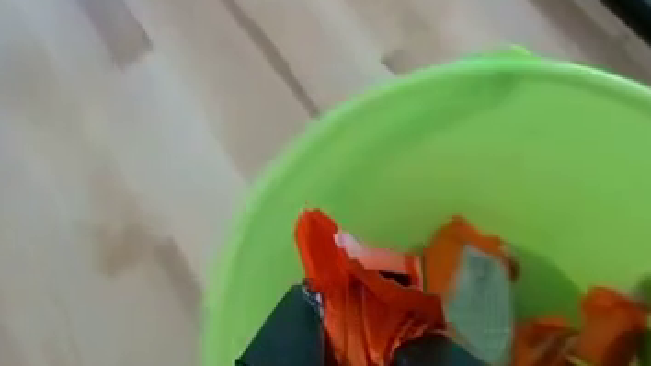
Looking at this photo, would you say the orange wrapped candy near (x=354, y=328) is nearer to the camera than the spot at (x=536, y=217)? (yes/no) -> yes
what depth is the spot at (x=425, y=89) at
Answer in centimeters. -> 16.4 centimeters
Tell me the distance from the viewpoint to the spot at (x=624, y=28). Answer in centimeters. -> 28.1 centimeters
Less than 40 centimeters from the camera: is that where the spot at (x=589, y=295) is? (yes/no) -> yes
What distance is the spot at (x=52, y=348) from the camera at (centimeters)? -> 27.4 centimeters
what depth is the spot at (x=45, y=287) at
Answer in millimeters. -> 286 millimeters
